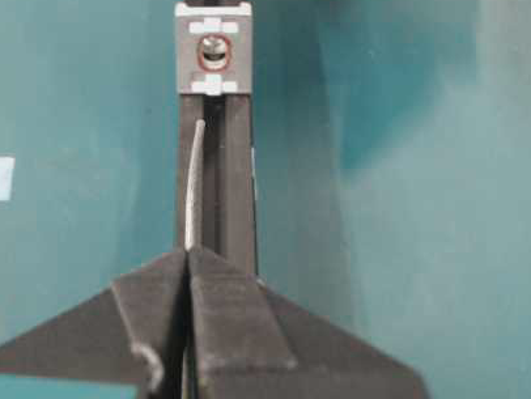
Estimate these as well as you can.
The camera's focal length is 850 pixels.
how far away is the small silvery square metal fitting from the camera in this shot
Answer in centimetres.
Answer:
21.4 centimeters.
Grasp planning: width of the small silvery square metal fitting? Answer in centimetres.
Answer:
1.9 centimeters.
